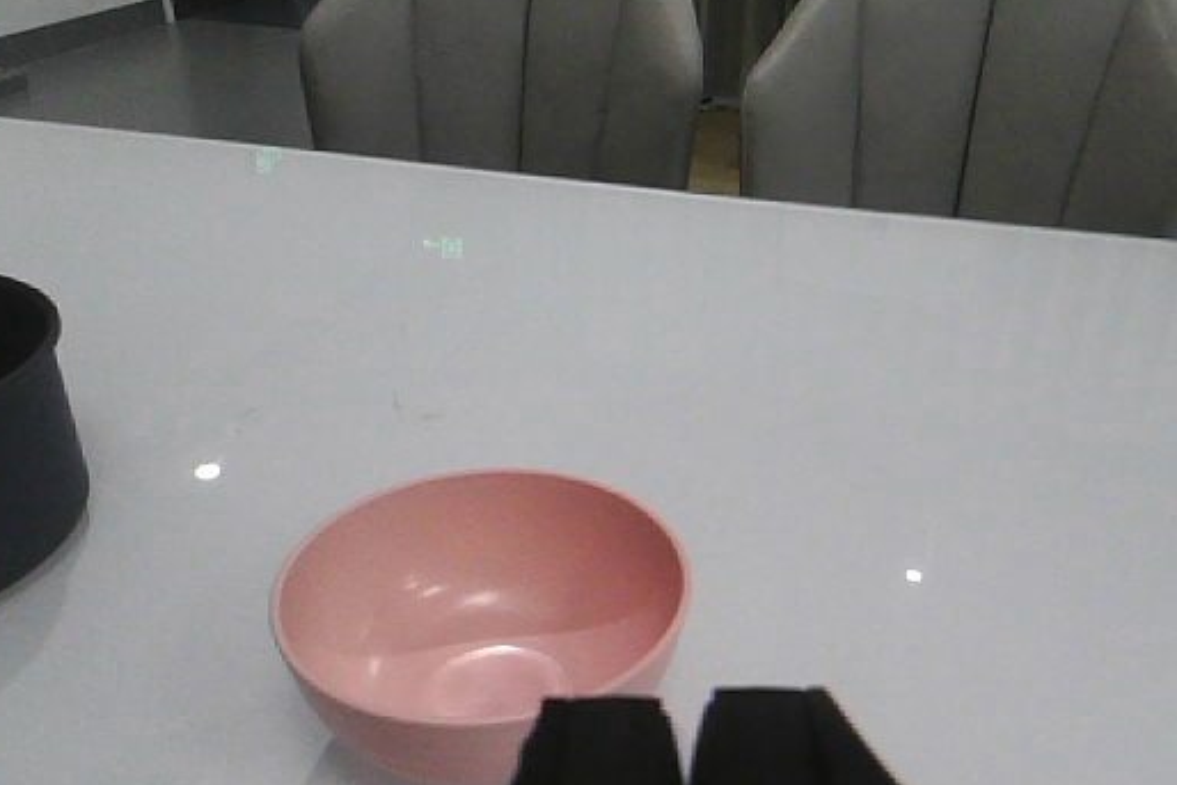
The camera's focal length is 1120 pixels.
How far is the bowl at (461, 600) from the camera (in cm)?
38.5
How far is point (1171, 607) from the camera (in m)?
0.459
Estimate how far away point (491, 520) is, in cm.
41.7
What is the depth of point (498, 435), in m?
0.562
